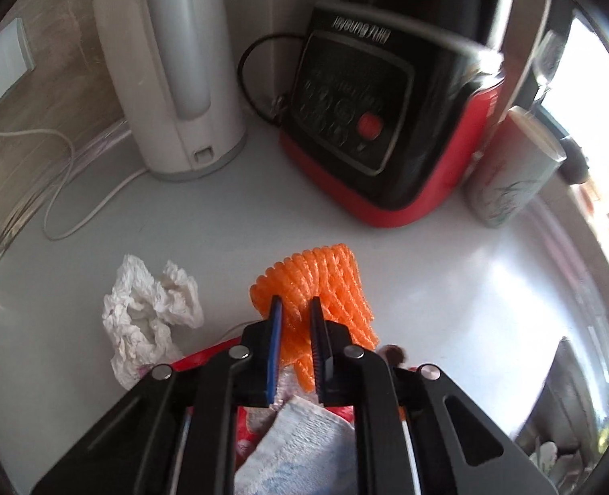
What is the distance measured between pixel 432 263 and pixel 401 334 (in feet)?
0.267

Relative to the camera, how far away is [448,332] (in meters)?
0.194

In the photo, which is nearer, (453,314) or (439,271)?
(453,314)

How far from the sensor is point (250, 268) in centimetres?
21.7

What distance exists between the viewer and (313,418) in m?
0.132

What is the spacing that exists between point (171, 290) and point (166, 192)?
16.1 cm

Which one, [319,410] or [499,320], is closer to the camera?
[319,410]

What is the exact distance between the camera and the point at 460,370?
0.576 ft

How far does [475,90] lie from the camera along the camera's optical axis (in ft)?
0.395

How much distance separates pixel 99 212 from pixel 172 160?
0.134m

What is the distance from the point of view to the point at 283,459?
11.6cm

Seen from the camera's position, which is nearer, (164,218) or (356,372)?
(356,372)

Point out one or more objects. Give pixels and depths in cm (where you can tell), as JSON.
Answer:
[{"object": "red-black blender", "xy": [379, 118], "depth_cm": 16.1}, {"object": "orange foam fruit net", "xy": [331, 283]}, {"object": "white kettle", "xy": [182, 86], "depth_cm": 13.1}]

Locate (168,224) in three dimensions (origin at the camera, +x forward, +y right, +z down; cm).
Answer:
(23.6, -14.5, -2.4)

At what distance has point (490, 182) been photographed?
0.217 metres

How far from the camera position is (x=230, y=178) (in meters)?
0.269

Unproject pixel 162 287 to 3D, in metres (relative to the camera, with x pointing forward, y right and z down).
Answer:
(0.150, -0.099, 0.028)

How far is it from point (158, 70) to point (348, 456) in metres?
0.333
